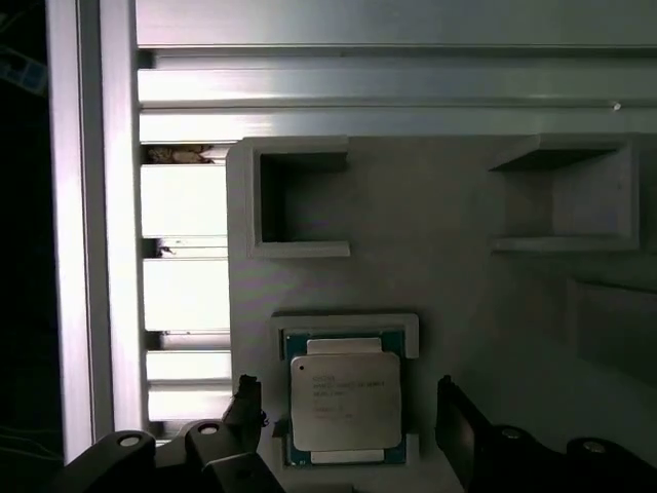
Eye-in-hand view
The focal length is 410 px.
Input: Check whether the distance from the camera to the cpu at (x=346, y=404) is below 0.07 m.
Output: no
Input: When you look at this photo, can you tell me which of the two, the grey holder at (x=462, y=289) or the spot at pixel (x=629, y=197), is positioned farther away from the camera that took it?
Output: the grey holder at (x=462, y=289)
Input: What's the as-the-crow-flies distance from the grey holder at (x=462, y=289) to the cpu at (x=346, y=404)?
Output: 0.067 m
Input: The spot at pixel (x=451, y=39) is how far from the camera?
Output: 0.170 m
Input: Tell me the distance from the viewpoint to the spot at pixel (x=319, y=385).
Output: 0.155 m
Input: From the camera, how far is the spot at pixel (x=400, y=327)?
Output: 0.157 m
